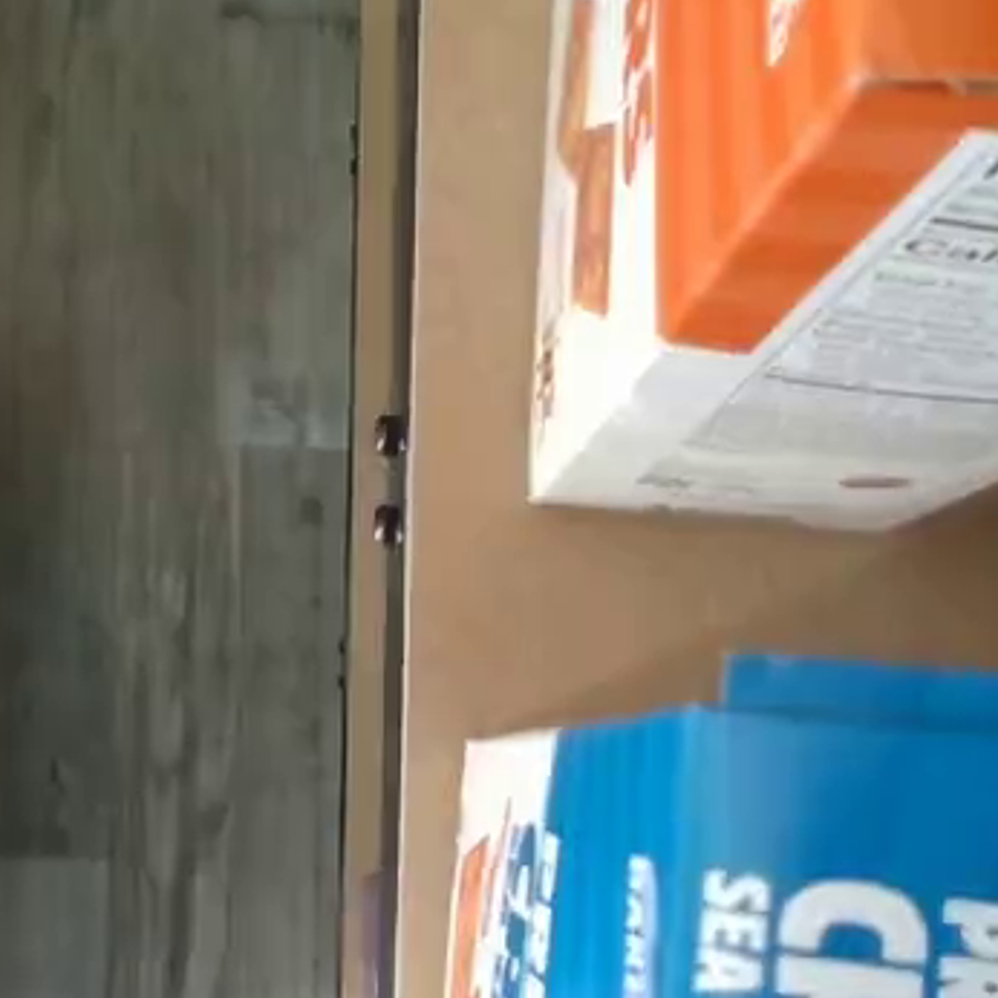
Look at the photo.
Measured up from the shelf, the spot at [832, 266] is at 167 millimetres.
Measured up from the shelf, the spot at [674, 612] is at 0 millimetres.
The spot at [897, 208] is 185 millimetres above the shelf.
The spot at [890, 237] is 178 millimetres above the shelf.
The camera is 337 millimetres above the shelf.
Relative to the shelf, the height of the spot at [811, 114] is 198 millimetres.
